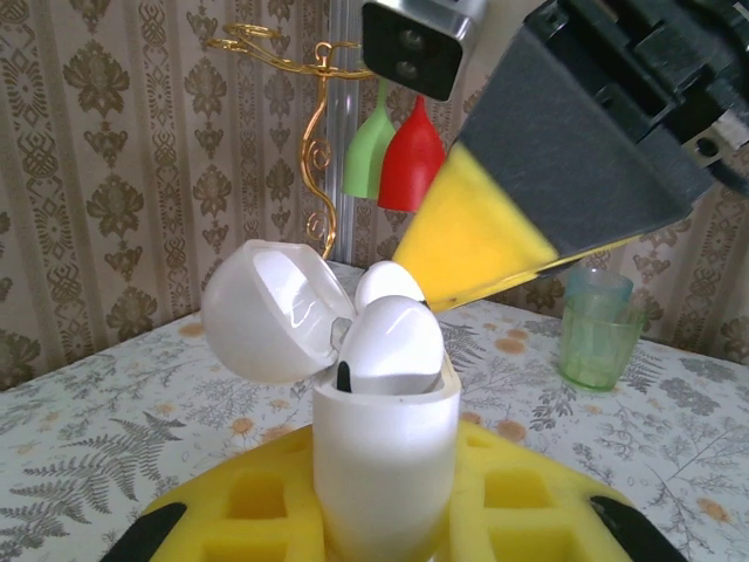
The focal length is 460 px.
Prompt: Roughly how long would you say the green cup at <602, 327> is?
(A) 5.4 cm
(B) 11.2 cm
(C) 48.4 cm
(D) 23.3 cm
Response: B

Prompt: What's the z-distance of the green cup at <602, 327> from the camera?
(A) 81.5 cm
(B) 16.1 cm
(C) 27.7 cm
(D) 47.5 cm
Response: D

